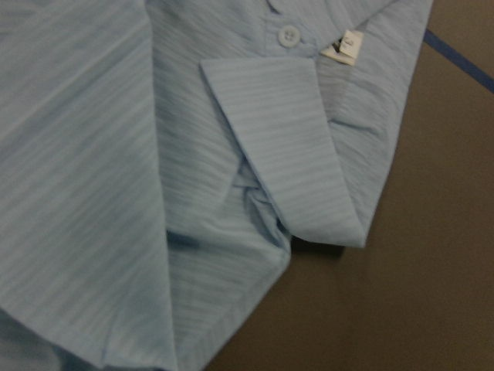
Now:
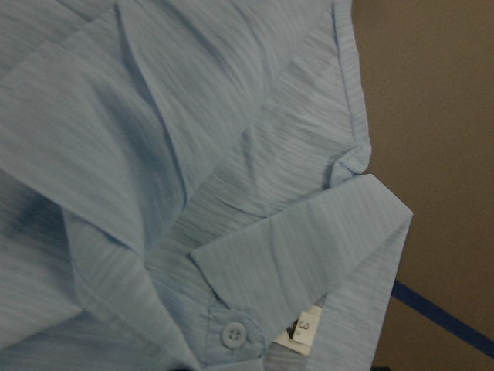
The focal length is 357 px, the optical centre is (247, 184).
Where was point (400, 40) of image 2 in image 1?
out of view
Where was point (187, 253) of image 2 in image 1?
out of view
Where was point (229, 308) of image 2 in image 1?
[283, 15]
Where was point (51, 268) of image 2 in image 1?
out of view
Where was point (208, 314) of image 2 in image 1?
[265, 17]
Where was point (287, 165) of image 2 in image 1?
out of view
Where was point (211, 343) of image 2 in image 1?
[269, 40]
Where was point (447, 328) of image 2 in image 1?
[475, 75]
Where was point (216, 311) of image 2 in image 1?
[272, 16]
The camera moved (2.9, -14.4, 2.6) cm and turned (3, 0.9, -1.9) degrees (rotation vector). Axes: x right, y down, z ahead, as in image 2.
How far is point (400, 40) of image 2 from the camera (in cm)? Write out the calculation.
Same point in image 1: out of view, so can't triangulate
Depth by eye ≈ 25.9 cm
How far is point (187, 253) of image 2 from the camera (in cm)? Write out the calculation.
Same point in image 1: out of view, so can't triangulate
Depth by eye ≈ 17.8 cm
